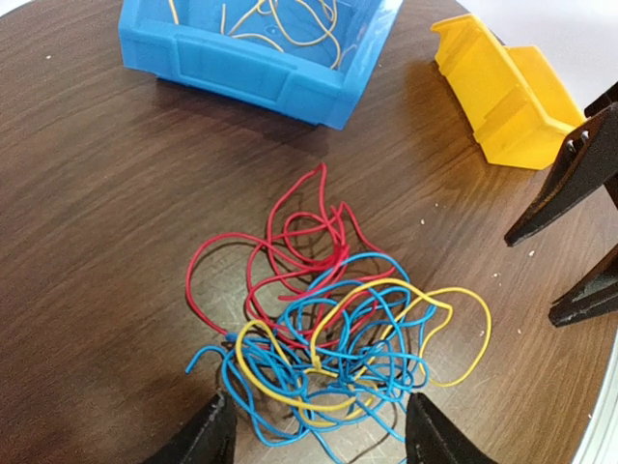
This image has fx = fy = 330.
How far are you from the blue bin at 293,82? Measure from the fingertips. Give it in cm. roughly 16.0 cm
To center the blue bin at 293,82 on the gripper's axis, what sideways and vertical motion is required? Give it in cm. 1.6 cm to the left, then 9.9 cm up
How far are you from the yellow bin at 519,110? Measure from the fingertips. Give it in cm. roughly 26.1 cm
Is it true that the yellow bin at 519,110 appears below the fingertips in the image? no
